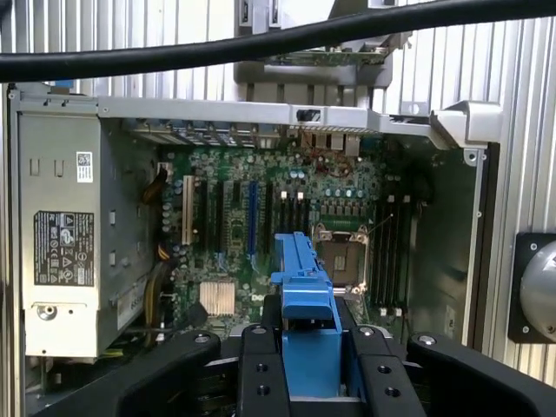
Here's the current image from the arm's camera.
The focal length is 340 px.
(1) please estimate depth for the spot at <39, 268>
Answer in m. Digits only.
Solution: 0.290
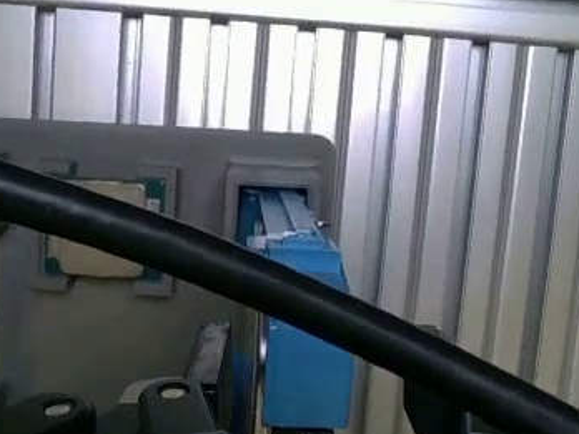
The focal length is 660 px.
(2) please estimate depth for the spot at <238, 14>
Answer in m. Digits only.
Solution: 0.291
